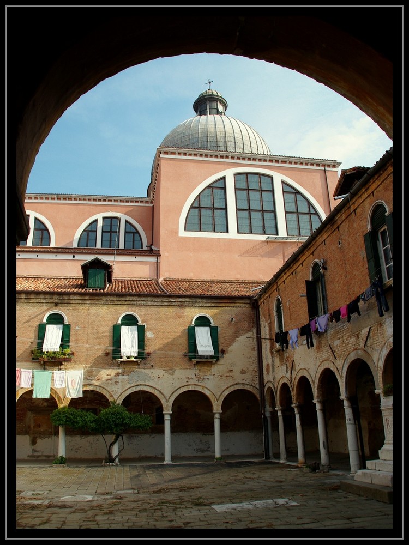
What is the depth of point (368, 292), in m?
11.219
